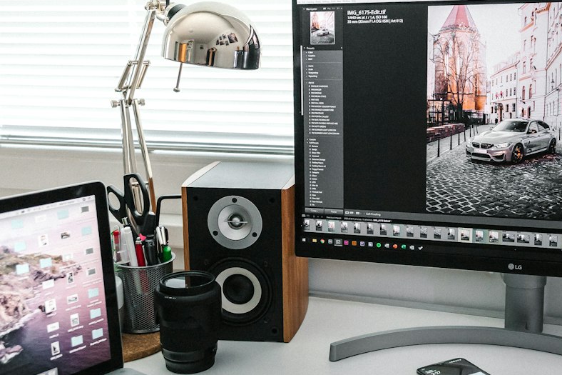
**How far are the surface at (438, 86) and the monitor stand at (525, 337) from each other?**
About 330 millimeters

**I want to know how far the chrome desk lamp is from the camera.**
About 1133 millimeters

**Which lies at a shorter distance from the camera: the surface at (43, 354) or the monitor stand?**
The surface at (43, 354)

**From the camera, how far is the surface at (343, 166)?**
About 1152 millimeters

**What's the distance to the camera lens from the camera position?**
About 1092 millimeters

